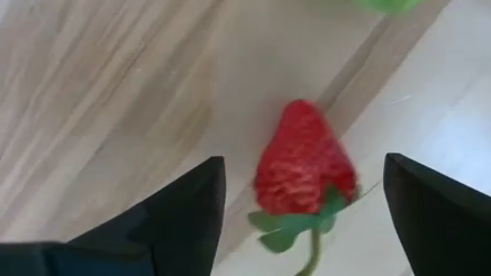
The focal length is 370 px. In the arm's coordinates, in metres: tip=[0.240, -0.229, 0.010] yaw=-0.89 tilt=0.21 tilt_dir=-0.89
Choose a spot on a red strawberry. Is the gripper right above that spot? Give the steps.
Red strawberry: at (302, 168)
Where the gripper would land: (303, 171)
Offset right in the picture ≈ -0.004 m
Offset up in the picture ≈ 0.009 m
Picture right, in the arm's axes = (cos(yaw), sin(yaw)) = (cos(-0.89), sin(-0.89)) = (0.629, -0.777)
Picture up, in the arm's axes = (-sin(yaw), cos(yaw)) = (0.777, 0.629)
Move = offset right × picture right + offset up × picture up = -0.004 × (0.629, -0.777) + 0.009 × (0.777, 0.629) = (0.004, 0.009) m
Goal = tip + move = (0.240, -0.229) + (0.004, 0.009) = (0.244, -0.220) m
Distance to move = √(0.004² + 0.009²) = 0.010 m
Lined up (within 0.02 m)? 0.010 < 0.02, so yes
